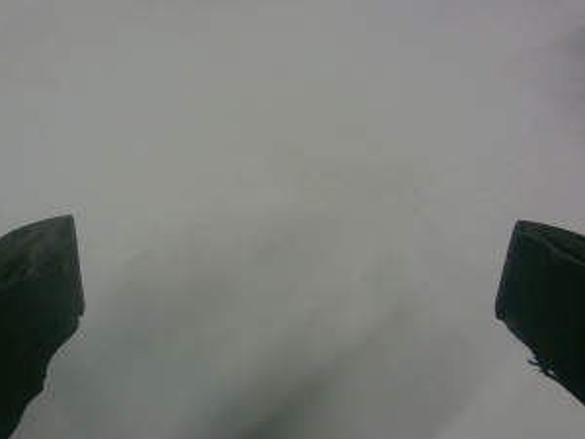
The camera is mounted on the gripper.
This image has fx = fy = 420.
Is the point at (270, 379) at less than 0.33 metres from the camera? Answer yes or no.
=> Yes
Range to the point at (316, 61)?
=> 25.3 centimetres
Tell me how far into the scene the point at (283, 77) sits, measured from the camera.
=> 24.1 centimetres
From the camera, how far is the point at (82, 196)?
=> 17.9 centimetres
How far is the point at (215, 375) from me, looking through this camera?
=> 14.8 centimetres
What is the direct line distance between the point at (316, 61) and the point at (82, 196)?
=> 15.5 centimetres
